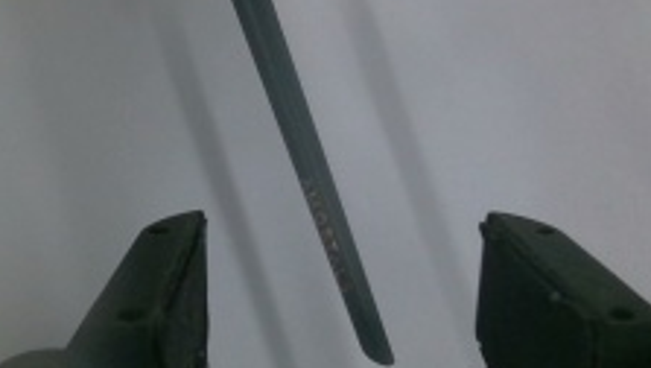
Input: I'd like to know the distance between point (512,349) and point (351,191).
(A) 10 cm
(B) 6 cm
(C) 17 cm
Output: (A)
Input: How far from the camera would you say point (351,191) is?
(A) 39 cm
(B) 19 cm
(C) 9 cm
(D) 4 cm
Output: (B)
Input: Which object has the greater depth, point (162,299) or point (605,144)?
(A) point (605,144)
(B) point (162,299)
Output: (A)
